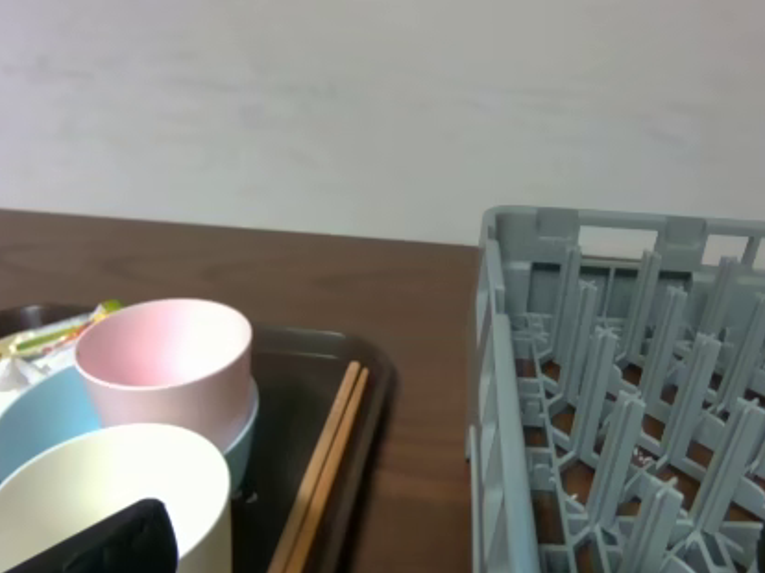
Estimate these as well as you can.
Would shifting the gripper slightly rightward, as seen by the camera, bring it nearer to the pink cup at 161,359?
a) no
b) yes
a) no
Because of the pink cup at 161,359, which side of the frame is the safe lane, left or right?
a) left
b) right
b) right
